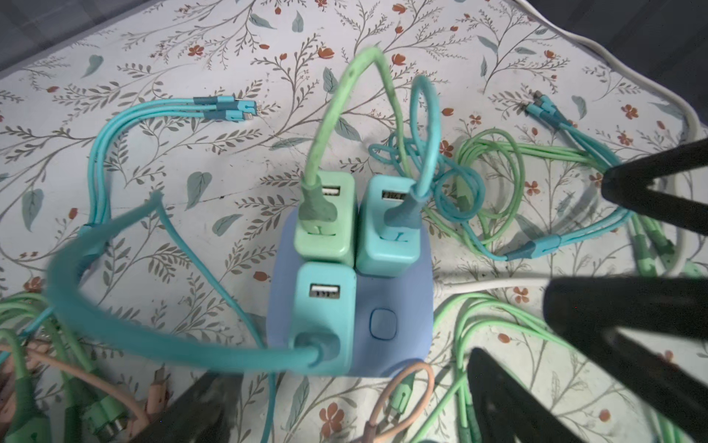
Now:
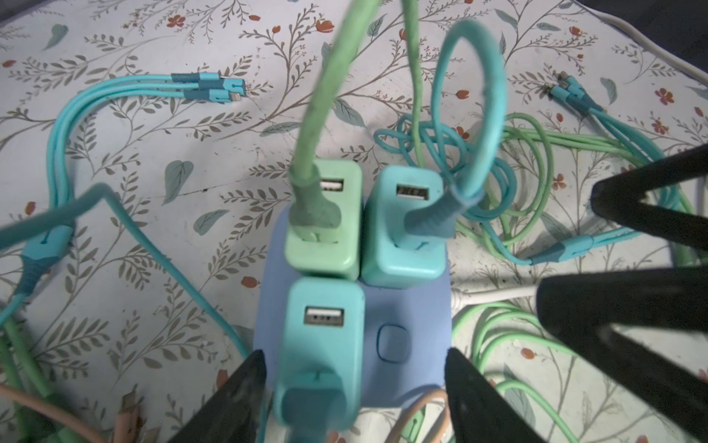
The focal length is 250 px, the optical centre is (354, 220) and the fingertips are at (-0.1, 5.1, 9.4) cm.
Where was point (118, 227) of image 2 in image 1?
[148, 229]
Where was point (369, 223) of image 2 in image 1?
[361, 221]
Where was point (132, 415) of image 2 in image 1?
[162, 387]
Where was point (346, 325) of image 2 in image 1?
[342, 297]
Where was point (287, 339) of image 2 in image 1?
[296, 306]
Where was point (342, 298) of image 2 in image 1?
[338, 277]
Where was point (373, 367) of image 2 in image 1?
[364, 343]
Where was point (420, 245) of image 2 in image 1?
[397, 235]
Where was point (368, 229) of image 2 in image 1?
[360, 226]
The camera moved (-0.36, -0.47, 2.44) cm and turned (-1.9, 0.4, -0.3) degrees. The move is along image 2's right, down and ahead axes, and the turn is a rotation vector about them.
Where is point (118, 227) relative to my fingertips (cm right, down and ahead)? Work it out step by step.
In image 1: (148, 229)
Lens distortion: small
Corrected for the turn = (148, 229) rotated by (1.9, -0.4, 0.3) degrees = (145, 220)
Shift in x = 145 − 118 = 27 px
Pixels from centre = 145 − 354 = -209 px
Depth = (focal length × move right − pixels from centre × move ahead) ÷ shift = (250 × (-0.36) − (-209) × 2.44) ÷ 27 = (-90 − (-509.96)) ÷ 27 = 419.96 ÷ 27 = 15.6 cm
Right of the camera = (x − centre x) × depth ÷ focal length = (118 − 354) × 15.6 ÷ 250 = -14.7 cm
Down from the camera = (y − centre y) × depth ÷ focal length = (227 − 220) × 15.6 ÷ 250 = 0.4 cm
Offset = (right, down, depth) − fingertips = (-14.7, 0.4, 15.6) − (-0.1, 5.1, 9.4) = (-14.6, -4.7, 6.2) cm
Between the fingers? no
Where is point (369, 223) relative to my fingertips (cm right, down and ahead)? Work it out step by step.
In image 1: (361, 221)
Lens distortion: small
Corrected for the turn = (361, 221) rotated by (1.9, -0.4, 0.3) degrees = (359, 213)
Shift in x = 359 − 369 = -10 px
Pixels from centre = 359 − 354 = 5 px
Depth = (focal length × move right − pixels from centre × move ahead) ÷ shift = (250 × (-0.36) − 5 × 2.44) ÷ (-10) = (-90 − 12.2) ÷ (-10) = -102.2 ÷ (-10) = 10.2 cm
Right of the camera = (x − centre x) × depth ÷ focal length = (369 − 354) × 10.2 ÷ 250 = 0.6 cm
Down from the camera = (y − centre y) × depth ÷ focal length = (223 − 220) × 10.2 ÷ 250 = 0.1 cm
Offset = (right, down, depth) − fingertips = (0.6, 0.1, 10.2) − (-0.1, 5.1, 9.4) = (0.7, -5.0, 0.8) cm
Between the fingers? no
